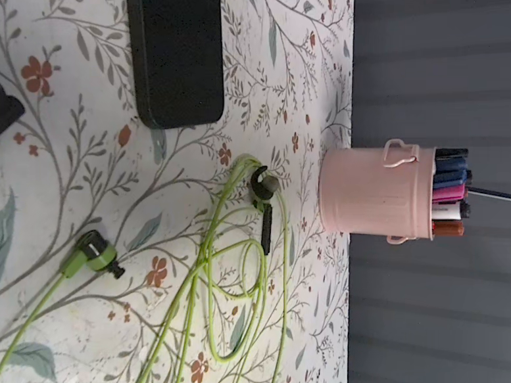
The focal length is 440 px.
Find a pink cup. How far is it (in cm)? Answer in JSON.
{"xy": [373, 186], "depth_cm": 45.3}
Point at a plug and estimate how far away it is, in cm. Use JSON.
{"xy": [0, 106], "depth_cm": 14.1}
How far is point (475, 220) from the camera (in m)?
0.604
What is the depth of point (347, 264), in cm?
61.4
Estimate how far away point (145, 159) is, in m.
0.219
